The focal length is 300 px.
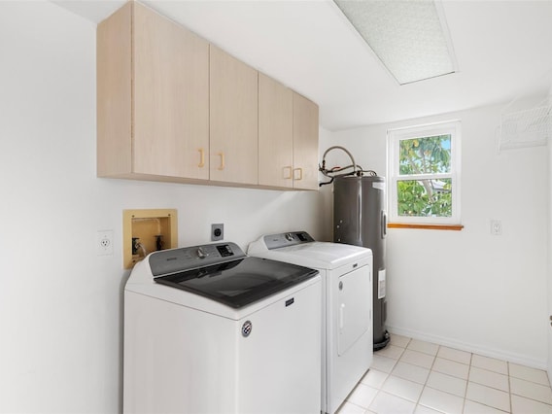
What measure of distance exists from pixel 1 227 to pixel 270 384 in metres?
1.27

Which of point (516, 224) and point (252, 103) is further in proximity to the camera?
point (516, 224)

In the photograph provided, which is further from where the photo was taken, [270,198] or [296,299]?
[270,198]

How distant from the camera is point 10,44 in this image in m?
1.22

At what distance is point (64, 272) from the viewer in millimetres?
1361

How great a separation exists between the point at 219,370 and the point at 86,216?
3.07 ft

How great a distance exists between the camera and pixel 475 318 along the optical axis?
2576 mm

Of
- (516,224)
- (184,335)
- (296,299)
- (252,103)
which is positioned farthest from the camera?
(516,224)

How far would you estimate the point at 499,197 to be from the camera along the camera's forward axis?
8.05 ft

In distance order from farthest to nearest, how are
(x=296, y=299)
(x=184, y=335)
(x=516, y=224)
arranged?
(x=516, y=224)
(x=296, y=299)
(x=184, y=335)

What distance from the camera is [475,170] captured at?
8.39 ft

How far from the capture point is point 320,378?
1712mm

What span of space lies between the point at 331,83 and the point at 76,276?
1.89 m

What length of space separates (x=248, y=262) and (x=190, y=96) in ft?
3.18

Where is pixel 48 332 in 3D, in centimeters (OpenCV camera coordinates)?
(-99, 55, 132)

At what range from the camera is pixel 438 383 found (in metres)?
2.17

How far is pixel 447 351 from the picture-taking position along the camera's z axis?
8.60ft

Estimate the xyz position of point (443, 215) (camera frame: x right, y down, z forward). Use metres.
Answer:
(1.60, 0.08, 2.79)

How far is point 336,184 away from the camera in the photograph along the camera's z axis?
9.15ft

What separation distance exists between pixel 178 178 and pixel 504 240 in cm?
263

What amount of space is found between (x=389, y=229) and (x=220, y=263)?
1933 millimetres

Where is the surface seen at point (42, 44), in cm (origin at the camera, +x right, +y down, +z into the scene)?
(-100, -70, 130)
